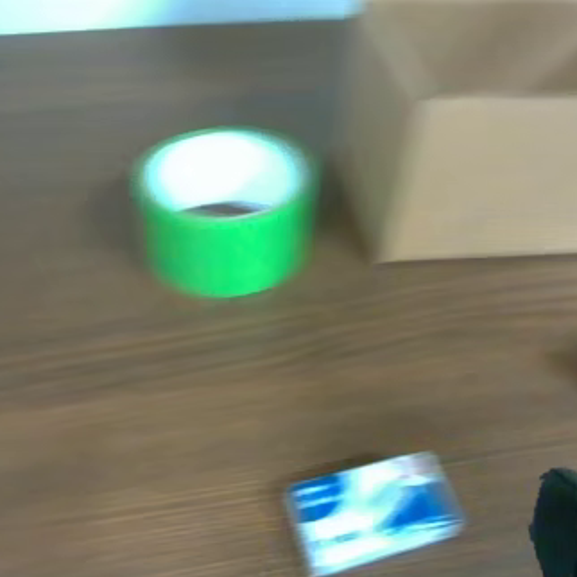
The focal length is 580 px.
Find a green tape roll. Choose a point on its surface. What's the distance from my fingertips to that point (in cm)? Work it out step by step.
Where the fingertips would meet: pixel (253, 501), depth ≈ 9.5 cm
Green tape roll: pixel (228, 178), depth ≈ 35.3 cm
Forward = object depth - fingertip depth = 35.3 - 9.5 = 25.8 cm
Right of the fingertips ≈ -1.8 cm
Down from the fingertips ≈ -10.5 cm
Total distance = √(forward² + right² + down²) = √(25.8² + (-1.8)² + (-10.5)²) = 27.9 cm
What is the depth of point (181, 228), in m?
0.286
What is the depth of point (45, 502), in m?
0.231
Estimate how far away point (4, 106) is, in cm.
44.9
